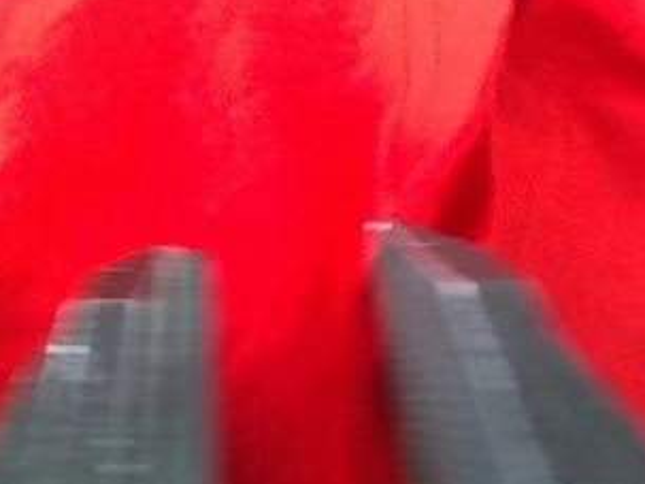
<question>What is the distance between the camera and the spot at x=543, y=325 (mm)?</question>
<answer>74</answer>
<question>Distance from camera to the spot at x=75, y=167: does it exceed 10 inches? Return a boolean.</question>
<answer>False</answer>
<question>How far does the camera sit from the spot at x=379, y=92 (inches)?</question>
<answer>4.8</answer>
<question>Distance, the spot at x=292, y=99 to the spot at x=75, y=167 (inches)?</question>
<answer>1.3</answer>
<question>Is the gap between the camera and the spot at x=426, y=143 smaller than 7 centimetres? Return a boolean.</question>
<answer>False</answer>
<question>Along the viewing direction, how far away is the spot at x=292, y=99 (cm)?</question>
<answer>12.1</answer>
